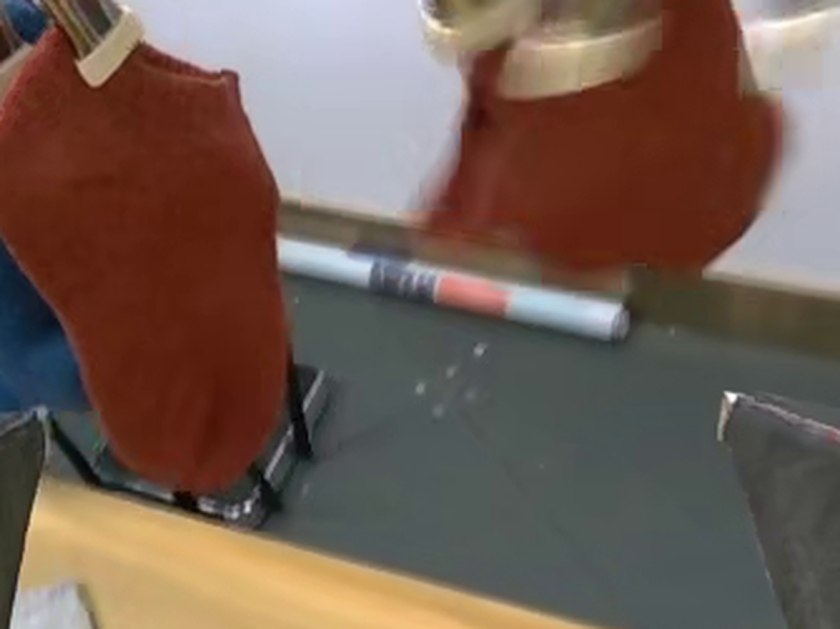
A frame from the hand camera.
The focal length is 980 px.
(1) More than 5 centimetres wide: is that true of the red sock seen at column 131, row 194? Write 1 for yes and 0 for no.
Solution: 1
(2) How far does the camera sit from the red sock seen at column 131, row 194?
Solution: 29.1 centimetres
